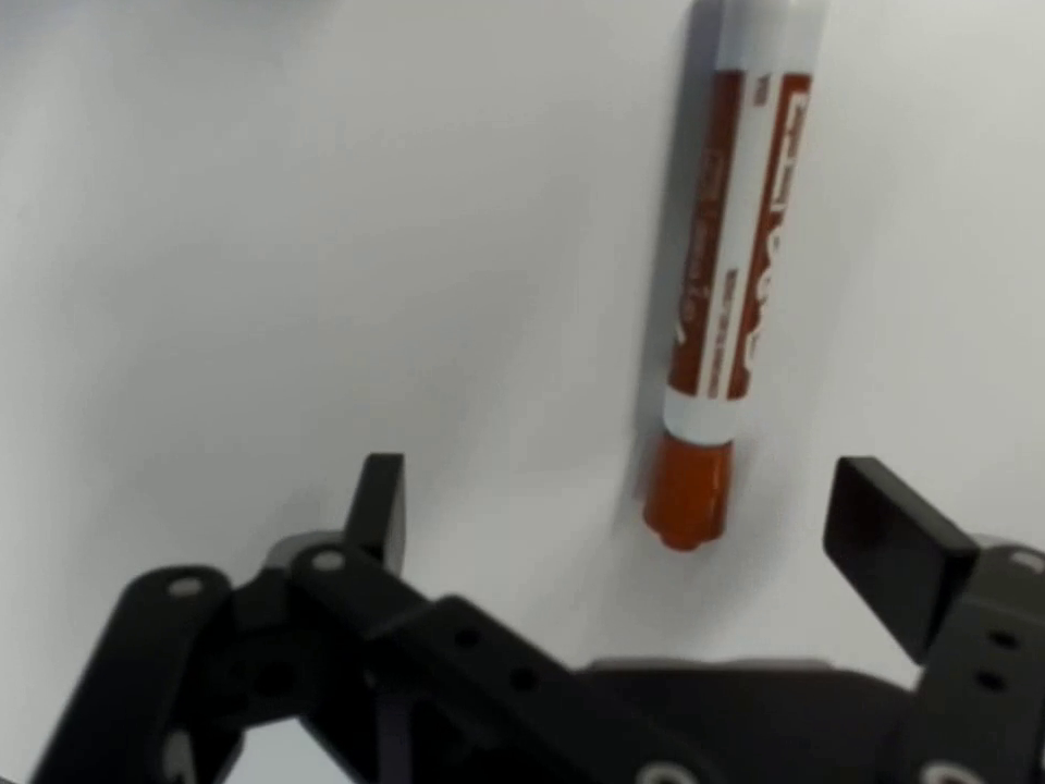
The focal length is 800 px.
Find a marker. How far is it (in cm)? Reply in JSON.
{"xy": [733, 241], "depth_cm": 15.8}
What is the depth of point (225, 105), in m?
0.167
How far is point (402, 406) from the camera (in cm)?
18.7
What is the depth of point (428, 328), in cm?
18.0
